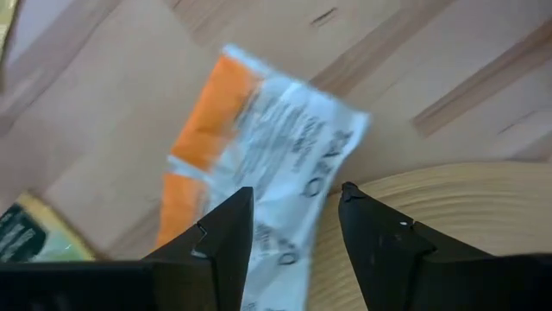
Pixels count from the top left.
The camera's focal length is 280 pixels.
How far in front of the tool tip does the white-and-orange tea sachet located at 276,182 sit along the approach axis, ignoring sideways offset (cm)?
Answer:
2.4 centimeters
